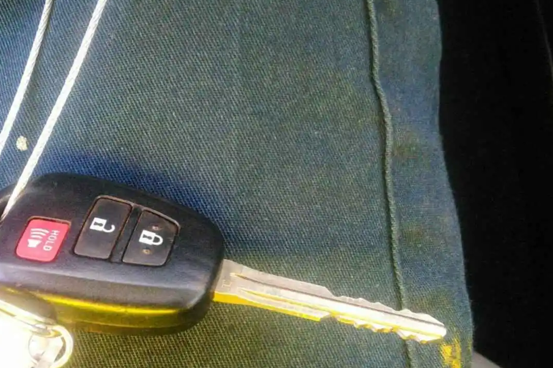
* **the metal key blade width, estimated (metres):** 0.009
* **the metal key blade len (metres):** 0.065
* **camera depth of the metal key blade (metres):** 0.250
* **the car key fob located at (98, 255) camera distance (metres):** 0.243
